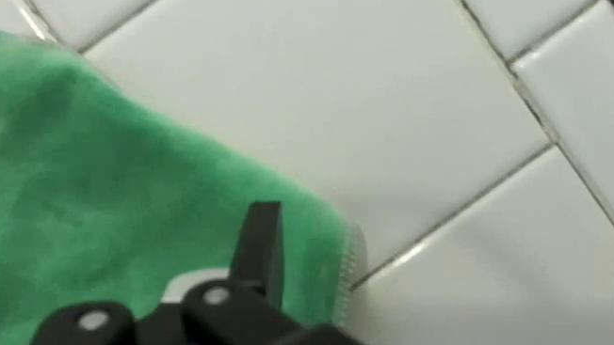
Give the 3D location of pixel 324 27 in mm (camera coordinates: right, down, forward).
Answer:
(6, -47, 222)

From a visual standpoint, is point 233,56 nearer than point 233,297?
No

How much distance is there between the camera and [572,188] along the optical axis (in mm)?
223

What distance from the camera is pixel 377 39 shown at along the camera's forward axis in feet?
0.73

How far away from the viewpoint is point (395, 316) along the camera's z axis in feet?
0.75

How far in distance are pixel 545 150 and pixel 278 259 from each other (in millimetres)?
120

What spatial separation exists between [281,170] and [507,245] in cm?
7.8

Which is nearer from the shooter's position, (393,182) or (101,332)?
(101,332)

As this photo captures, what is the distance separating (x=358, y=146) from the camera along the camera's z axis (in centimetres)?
22.5

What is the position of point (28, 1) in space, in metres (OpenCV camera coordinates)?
(-0.090, -0.056, 0.227)

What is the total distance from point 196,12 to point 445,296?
12.4 cm

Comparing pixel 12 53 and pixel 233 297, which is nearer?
pixel 233 297

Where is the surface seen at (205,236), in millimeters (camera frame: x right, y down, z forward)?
(-32, 20, 225)

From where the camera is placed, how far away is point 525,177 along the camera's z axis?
0.731 ft

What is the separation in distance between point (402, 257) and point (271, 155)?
0.179 feet

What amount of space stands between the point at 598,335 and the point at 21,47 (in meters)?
0.21

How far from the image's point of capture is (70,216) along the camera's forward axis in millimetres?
231

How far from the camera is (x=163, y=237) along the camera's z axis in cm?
22.8

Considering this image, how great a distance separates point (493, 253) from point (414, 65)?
67 millimetres

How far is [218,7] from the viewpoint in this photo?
0.731 ft

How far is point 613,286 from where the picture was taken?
225 mm
